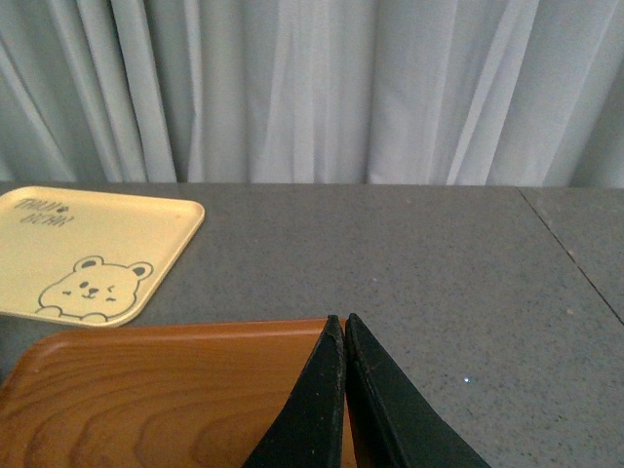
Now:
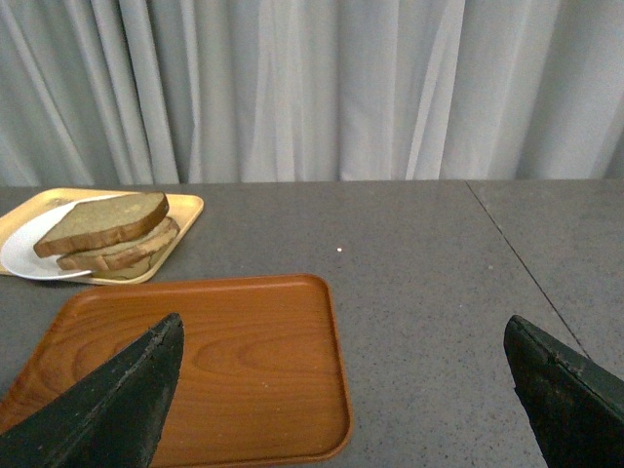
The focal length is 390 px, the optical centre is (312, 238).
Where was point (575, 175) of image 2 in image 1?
out of view
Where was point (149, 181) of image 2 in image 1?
[141, 178]
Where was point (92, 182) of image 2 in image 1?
[73, 178]
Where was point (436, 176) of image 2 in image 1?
[482, 182]
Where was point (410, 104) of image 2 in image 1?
[462, 96]
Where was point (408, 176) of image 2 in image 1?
[449, 181]
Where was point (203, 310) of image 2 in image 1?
[204, 368]
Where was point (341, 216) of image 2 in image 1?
[373, 232]
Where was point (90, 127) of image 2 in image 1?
[69, 113]
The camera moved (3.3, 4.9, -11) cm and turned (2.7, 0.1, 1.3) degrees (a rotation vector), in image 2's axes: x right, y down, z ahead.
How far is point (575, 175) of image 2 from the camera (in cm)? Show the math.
In image 1: out of view, so can't triangulate
Depth by eye ≈ 69.8 cm
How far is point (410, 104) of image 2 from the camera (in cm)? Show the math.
In image 1: (462, 96)
Lens distortion: small
With the camera's turn undone = (462, 96) rotated by (-2.7, -0.1, -1.3) degrees = (456, 113)
Shift in x = 456 - 410 = 46 px
Pixels from centre = 456 - 312 = 144 px
Depth = (focal length × move right - pixels from centre × move ahead) / shift = (390 × 3.3 - 144 × (-11)) / 46 = (1287 - (-1584)) / 46 = 2871 / 46 = 62.4 cm
